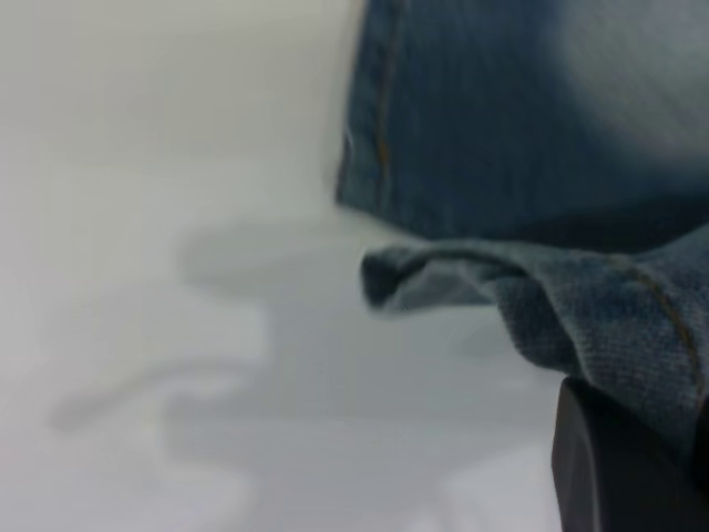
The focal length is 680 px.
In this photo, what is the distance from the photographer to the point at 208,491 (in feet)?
0.730

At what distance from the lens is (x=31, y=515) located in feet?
0.721

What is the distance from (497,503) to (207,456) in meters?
0.097

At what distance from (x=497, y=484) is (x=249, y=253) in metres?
0.113

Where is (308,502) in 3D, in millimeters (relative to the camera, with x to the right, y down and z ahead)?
(-17, 75, 223)

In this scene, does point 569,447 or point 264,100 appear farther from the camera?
point 264,100

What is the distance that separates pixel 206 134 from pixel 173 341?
7.1cm

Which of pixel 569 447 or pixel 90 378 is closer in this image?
pixel 569 447

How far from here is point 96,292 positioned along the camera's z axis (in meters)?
0.224

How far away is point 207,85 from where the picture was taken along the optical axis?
23.4 centimetres

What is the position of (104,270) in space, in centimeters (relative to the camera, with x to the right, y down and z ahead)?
(-8.4, -0.1, 22.5)

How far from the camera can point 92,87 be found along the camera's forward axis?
0.232 m

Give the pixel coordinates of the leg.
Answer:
(620,321)

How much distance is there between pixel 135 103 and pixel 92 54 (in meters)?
0.023

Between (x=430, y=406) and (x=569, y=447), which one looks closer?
(x=569, y=447)

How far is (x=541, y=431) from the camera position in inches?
8.91

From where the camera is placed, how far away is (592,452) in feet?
0.328

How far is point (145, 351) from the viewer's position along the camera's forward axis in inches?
8.82
